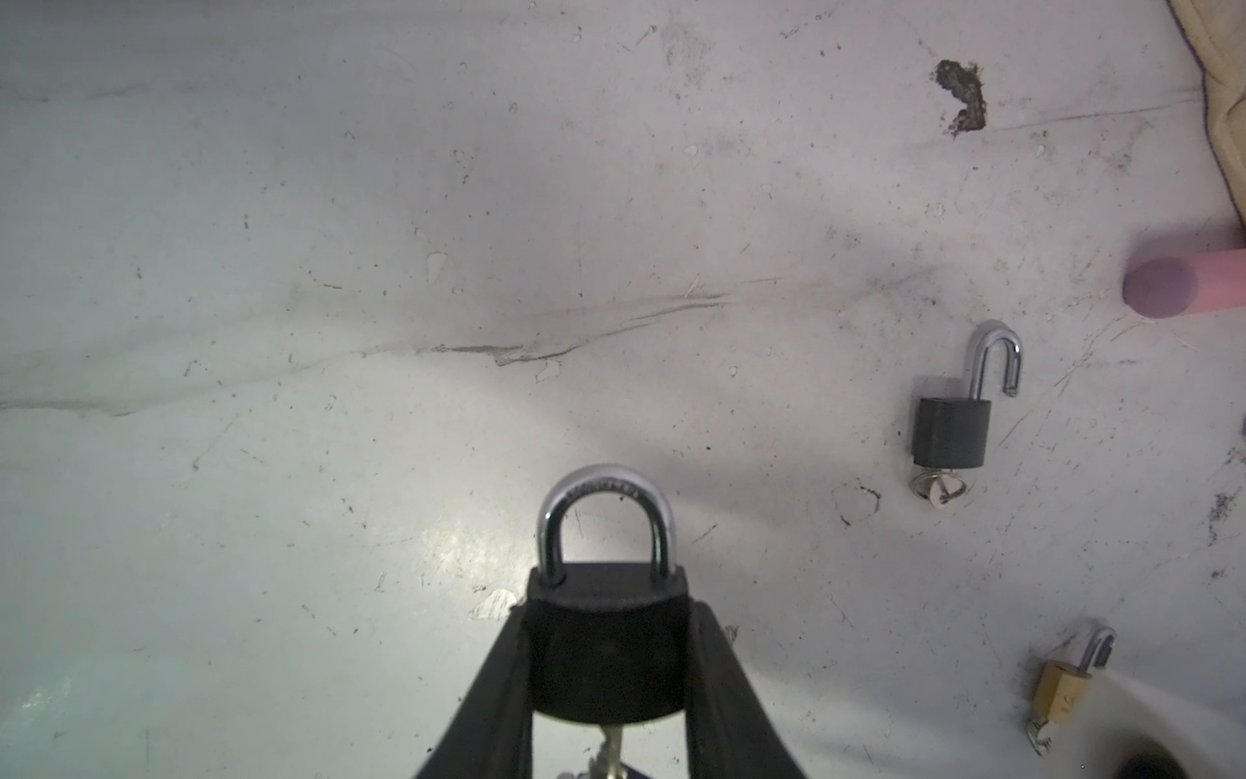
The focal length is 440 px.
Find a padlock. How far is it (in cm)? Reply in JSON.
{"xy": [607, 612], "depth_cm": 8.2}
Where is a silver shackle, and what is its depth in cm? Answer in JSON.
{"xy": [1001, 333], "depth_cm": 19.6}
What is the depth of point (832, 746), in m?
0.213
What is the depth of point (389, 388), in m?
0.166
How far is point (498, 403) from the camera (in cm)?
17.3
